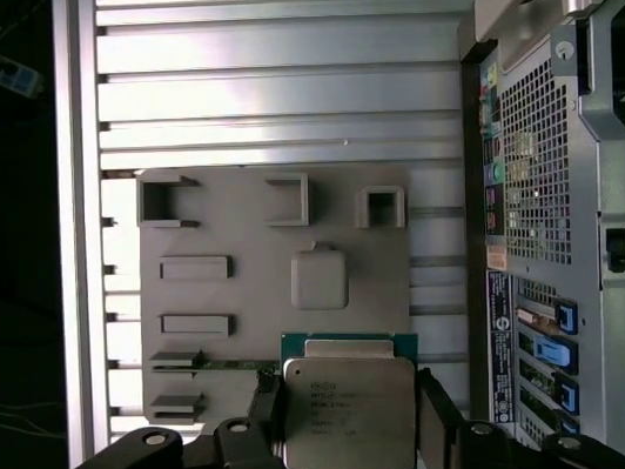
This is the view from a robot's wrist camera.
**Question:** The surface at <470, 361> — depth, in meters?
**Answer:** about 0.36 m

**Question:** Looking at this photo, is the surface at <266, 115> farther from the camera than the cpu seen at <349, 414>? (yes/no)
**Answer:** yes

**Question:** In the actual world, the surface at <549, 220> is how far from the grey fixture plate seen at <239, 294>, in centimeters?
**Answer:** about 23 cm

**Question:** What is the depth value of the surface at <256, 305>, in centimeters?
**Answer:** about 38 cm

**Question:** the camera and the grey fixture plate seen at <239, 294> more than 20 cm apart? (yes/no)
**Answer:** yes

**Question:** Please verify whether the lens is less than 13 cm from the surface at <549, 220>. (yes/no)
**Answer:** no

